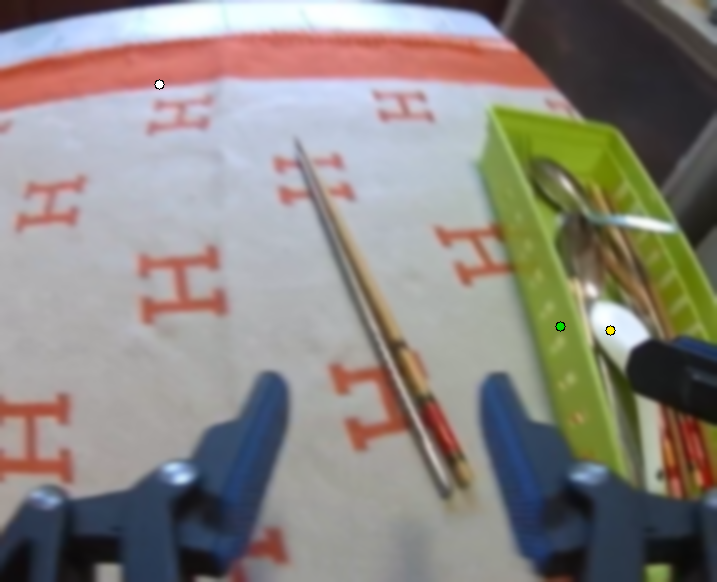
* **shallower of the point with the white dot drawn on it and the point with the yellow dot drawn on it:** point with the yellow dot drawn on it
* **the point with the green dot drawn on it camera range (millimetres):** 220
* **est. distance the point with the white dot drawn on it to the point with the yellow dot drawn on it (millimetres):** 371
